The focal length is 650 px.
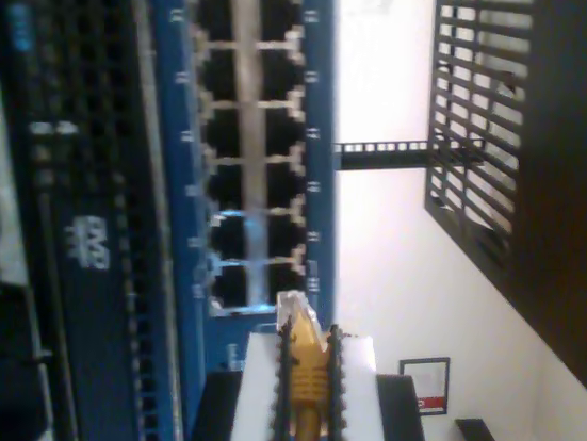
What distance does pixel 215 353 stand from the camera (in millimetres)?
185

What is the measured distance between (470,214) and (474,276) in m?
2.918

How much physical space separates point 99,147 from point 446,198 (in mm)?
452

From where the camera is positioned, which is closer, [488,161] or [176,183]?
[176,183]

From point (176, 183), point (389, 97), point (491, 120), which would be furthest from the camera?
point (389, 97)

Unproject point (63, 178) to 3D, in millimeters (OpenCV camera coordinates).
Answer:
(-53, -10, 152)

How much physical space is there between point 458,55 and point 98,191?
428 mm

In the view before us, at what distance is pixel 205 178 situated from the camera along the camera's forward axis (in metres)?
0.167

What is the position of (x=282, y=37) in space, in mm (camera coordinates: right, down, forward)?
(-3, -45, 158)

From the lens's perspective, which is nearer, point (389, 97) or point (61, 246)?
point (61, 246)

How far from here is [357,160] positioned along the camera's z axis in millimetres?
935

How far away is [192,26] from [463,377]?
3.644m

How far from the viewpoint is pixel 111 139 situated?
0.151 m

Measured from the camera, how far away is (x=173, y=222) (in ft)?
0.555

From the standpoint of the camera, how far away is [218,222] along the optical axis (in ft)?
0.564

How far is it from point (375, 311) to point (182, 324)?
3168 millimetres

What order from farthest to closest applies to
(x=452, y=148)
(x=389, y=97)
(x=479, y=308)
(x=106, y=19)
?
(x=479, y=308), (x=389, y=97), (x=452, y=148), (x=106, y=19)

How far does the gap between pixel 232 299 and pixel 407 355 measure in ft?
11.072

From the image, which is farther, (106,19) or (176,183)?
(176,183)

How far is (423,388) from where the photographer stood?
3574 mm

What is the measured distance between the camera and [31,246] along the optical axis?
0.156 m

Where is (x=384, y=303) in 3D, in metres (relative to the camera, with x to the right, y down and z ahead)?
(0.457, 0.417, 3.273)

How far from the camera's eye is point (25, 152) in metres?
0.149
